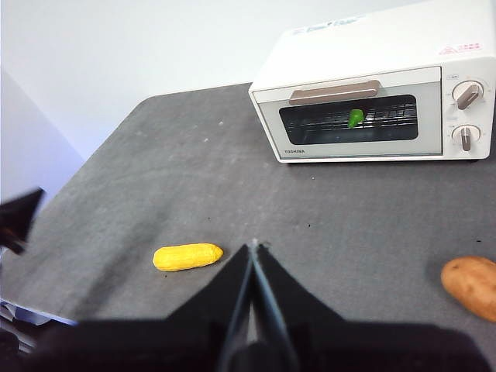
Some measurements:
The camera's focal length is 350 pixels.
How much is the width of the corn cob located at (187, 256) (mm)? About 43 mm across.
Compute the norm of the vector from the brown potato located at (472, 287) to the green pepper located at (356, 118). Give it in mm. Approximately 302 mm.
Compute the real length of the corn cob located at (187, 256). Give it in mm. I'd say 131 mm.
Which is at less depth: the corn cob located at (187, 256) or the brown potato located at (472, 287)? The brown potato is in front.
